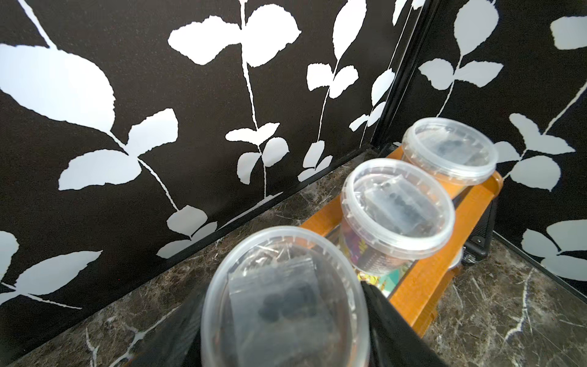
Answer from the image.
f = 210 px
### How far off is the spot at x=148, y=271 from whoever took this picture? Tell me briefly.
452 millimetres, roughly.

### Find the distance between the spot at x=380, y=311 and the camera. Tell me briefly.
The spot at x=380, y=311 sits about 79 millimetres away.

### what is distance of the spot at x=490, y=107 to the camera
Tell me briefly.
The spot at x=490, y=107 sits about 483 millimetres away.

